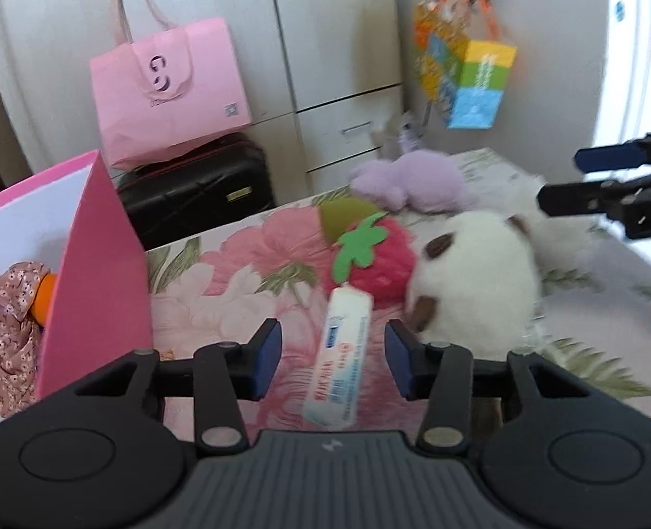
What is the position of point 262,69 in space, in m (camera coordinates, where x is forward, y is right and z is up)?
(0.833, -0.156, 0.478)

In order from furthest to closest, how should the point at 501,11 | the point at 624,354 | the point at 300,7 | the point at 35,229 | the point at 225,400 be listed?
the point at 300,7 > the point at 501,11 > the point at 35,229 > the point at 624,354 > the point at 225,400

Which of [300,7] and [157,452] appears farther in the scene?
[300,7]

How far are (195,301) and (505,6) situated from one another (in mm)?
743

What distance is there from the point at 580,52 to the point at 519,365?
63.6 centimetres

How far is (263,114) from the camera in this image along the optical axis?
90.7cm

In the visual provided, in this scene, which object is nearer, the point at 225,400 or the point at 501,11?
the point at 225,400

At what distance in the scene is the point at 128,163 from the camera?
68.5 cm

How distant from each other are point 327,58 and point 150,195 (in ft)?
1.867

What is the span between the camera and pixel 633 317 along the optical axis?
19.8 cm

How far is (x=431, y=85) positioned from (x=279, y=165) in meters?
0.469

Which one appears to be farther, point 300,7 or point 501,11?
point 300,7

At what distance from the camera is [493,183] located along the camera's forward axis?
1.106 feet

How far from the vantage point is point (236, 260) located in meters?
0.295

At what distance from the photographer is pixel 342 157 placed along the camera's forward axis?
1.096 meters

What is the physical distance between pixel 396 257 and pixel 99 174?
0.210 meters

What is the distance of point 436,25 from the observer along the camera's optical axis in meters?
0.640

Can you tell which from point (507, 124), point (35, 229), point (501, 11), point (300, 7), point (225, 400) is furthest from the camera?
point (300, 7)

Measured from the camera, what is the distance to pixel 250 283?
0.275 m

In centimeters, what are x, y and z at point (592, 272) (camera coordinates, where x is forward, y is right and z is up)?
(23.5, 20.3, -0.9)

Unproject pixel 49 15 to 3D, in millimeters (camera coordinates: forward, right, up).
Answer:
(516, -610, 527)

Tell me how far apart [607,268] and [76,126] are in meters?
0.986

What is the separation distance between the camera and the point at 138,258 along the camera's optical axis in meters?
0.276
